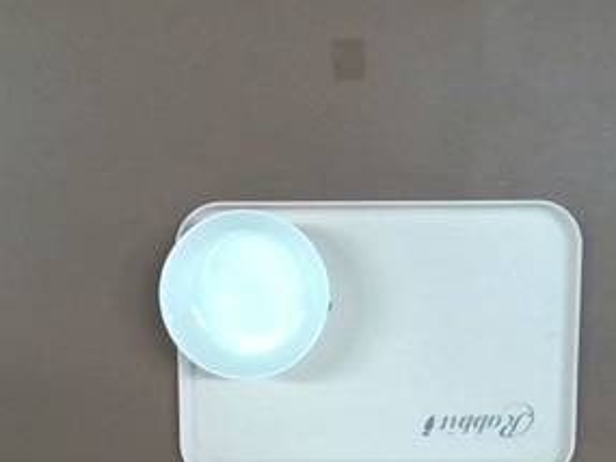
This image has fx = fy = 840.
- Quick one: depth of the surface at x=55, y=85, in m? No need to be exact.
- I'd estimate 0.64 meters.
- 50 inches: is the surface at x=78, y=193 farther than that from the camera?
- no
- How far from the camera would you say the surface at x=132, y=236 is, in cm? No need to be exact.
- I'd estimate 64 centimeters.
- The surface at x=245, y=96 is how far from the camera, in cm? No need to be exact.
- Approximately 64 centimeters.
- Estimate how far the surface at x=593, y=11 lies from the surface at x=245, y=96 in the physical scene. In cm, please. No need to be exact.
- ~26 centimeters
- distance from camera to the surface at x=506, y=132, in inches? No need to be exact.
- Its depth is about 25 inches.
